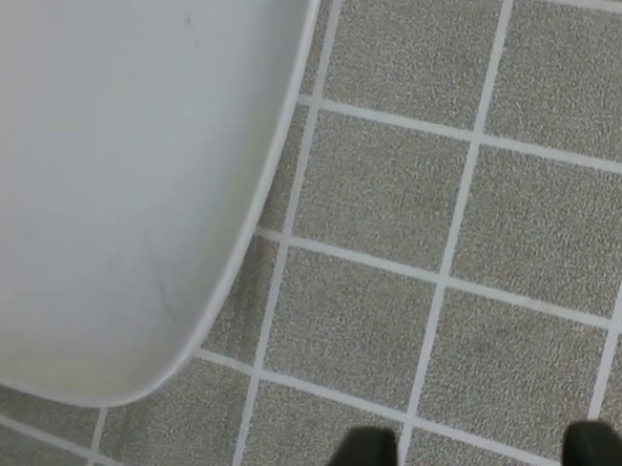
Relative to the camera, the spot at (530, 369) sits at a depth of 24.4 cm.
Of the spot at (46, 93) and the spot at (392, 115), the shallower in depth is the spot at (392, 115).
The range from the camera to the spot at (598, 191) is 23.8 cm.
Seen from the camera, the spot at (417, 386) lies at a depth of 25.8 cm.
The camera sees the spot at (588, 440) at a depth of 10.6 cm.
